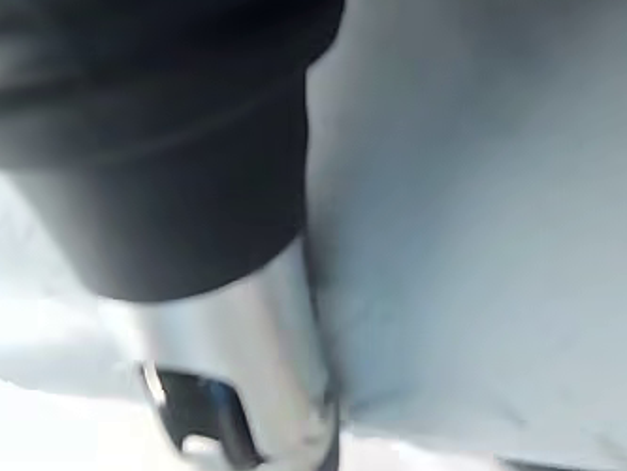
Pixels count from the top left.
Is the gap between the camera and the spot at (560, 119) smaller than 2.8 cm?
no
What's the camera depth reading for the spot at (398, 19) in centimeters?
7.4 cm
the depth at the spot at (337, 268) in centimeters?
8.1 cm
how far is it the spot at (337, 268) to the spot at (560, 119)
In centimeters, please.
3.5 cm
What depth would a depth sensor at the camera report for the spot at (337, 313) in centimeters?
8.4 cm
